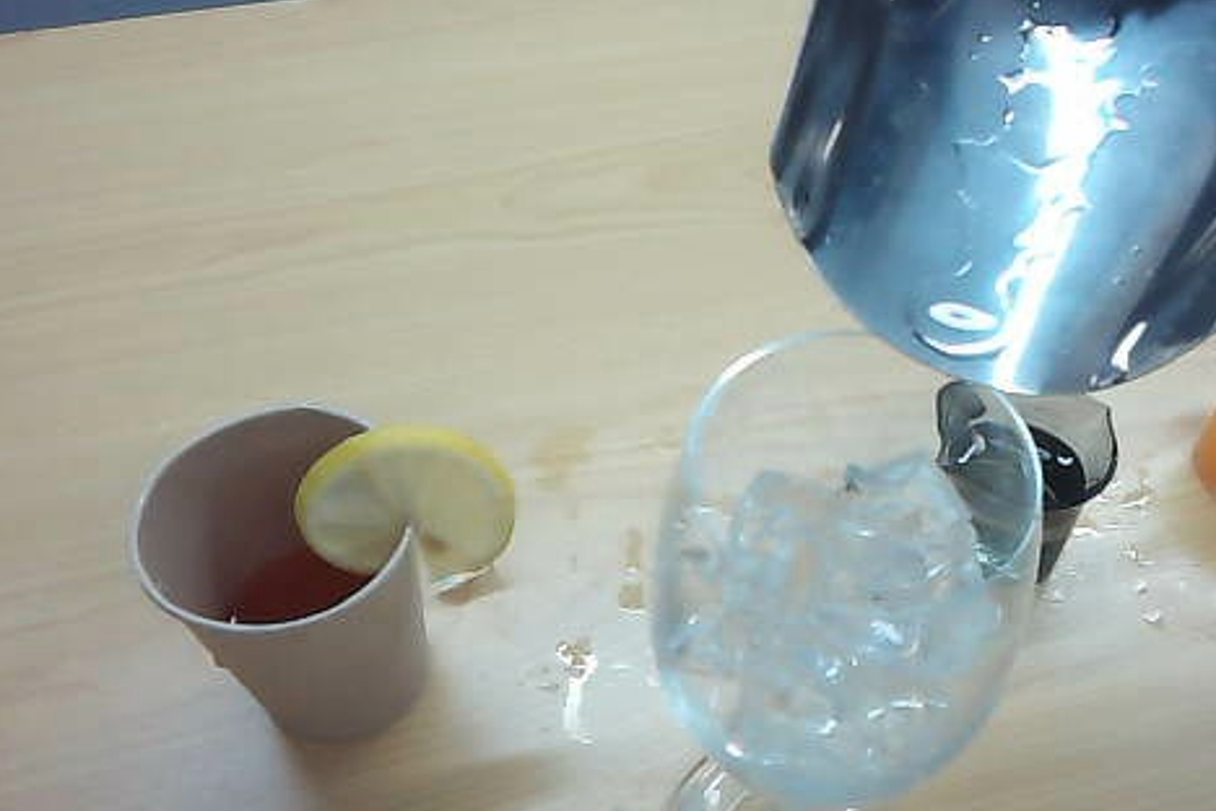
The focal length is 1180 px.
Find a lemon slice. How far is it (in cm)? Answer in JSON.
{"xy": [414, 502], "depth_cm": 32.6}
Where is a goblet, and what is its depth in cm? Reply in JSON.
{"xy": [840, 601], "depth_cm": 23.2}
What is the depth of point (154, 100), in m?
0.587
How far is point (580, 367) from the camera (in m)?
0.488
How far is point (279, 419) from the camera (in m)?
0.349
